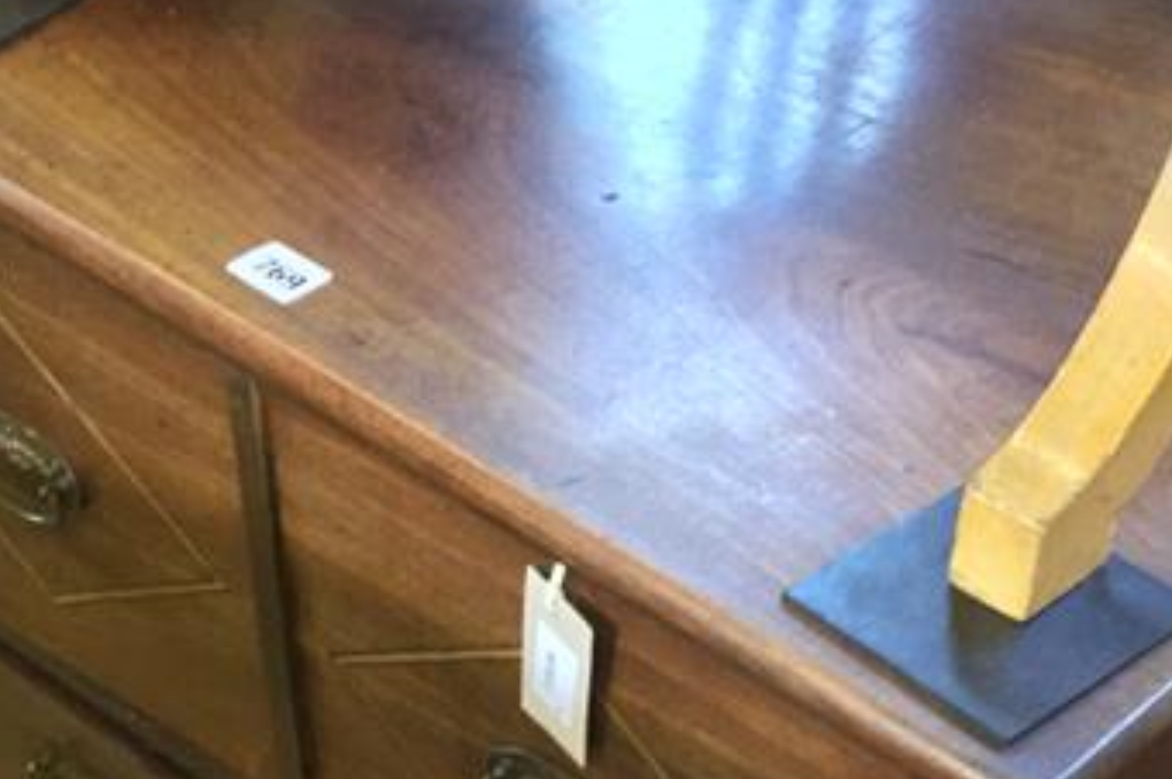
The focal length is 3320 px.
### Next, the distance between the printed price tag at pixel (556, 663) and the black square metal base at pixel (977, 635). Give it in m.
Roughly 0.20 meters.

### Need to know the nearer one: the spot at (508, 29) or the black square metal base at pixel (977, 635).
The black square metal base at pixel (977, 635) sits closer.

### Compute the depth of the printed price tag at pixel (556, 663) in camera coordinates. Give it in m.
Somewhere near 1.37 meters.

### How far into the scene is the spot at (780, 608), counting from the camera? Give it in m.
The spot at (780, 608) sits about 1.27 meters away.

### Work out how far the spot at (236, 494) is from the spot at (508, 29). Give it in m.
Straight line: 0.26 meters.

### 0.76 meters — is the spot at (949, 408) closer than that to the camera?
no

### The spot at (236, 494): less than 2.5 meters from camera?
yes

